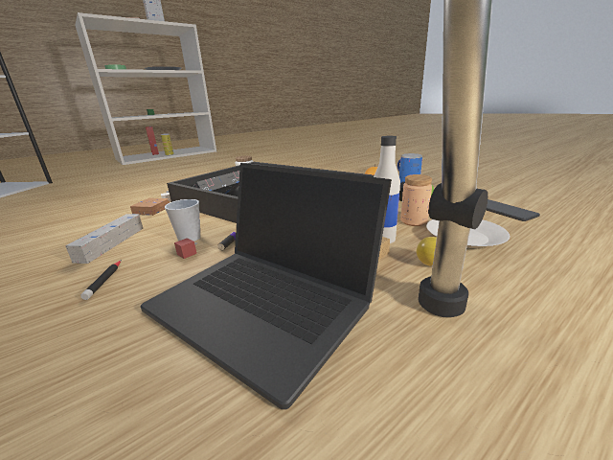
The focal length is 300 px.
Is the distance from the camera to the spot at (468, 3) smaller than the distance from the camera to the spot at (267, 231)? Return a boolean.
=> True
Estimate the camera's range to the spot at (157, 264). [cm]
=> It's about 64 cm away.
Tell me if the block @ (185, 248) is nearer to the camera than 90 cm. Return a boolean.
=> True
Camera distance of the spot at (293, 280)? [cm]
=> I'd say 53 cm.
